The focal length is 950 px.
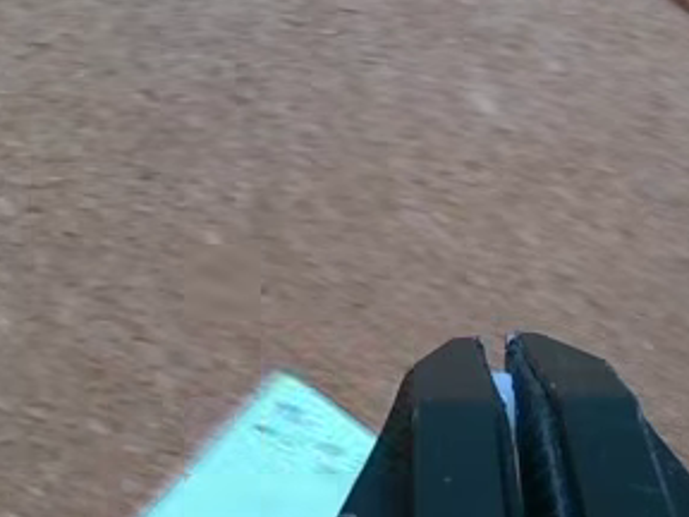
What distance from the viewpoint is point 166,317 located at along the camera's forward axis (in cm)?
15.8

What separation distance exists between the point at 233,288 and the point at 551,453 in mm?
93

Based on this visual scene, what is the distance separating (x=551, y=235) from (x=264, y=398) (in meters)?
0.06

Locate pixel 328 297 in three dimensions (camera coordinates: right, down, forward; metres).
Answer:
(-0.002, 0.007, 0.163)

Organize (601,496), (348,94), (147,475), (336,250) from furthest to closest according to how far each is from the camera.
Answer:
(348,94), (336,250), (147,475), (601,496)

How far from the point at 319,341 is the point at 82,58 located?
7.7 cm

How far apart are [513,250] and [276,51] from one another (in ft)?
0.21

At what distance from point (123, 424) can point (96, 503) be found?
0.042ft

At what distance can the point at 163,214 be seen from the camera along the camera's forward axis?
0.555 feet

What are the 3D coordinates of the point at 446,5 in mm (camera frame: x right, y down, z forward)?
(23, -55, 208)

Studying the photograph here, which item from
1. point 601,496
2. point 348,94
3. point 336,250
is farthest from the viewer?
point 348,94

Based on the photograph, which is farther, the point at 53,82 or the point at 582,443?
the point at 53,82

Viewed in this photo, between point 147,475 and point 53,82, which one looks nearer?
point 147,475

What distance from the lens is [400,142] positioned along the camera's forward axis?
18.4cm

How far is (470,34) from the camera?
20.4 centimetres

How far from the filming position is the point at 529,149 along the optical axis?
0.19 metres

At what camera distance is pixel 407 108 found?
7.45 inches

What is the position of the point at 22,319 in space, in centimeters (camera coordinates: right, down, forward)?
(-5.2, 1.0, 15.5)

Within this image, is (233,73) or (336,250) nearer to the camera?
(336,250)

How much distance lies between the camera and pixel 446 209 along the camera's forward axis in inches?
6.92

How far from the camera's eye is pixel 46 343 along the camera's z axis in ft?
0.50

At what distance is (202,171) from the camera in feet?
0.57
